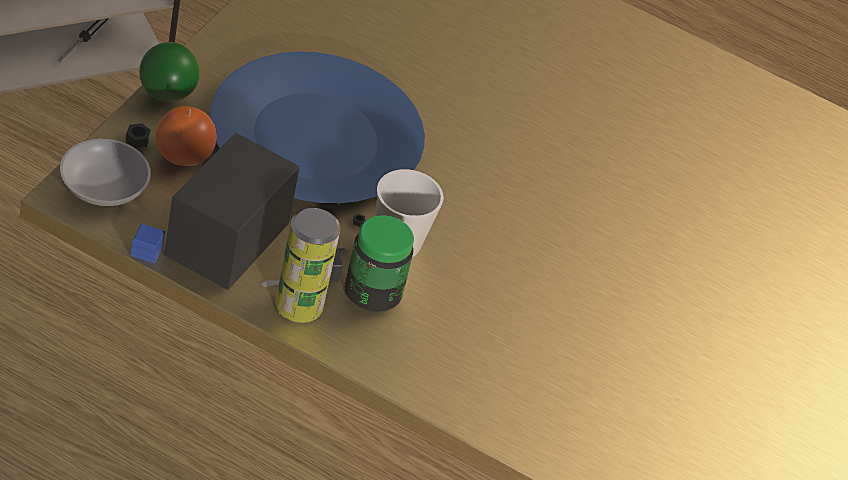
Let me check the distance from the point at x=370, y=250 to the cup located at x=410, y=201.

0.5 ft

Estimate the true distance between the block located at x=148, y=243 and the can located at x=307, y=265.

0.6 ft

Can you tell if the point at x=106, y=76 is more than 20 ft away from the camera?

Nope

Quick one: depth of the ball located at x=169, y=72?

8.9 ft

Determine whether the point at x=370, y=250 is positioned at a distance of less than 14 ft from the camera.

Yep

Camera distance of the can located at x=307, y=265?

8.2 ft

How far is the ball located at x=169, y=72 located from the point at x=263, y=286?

1.0 ft

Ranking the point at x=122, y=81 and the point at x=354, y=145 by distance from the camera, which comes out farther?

The point at x=122, y=81

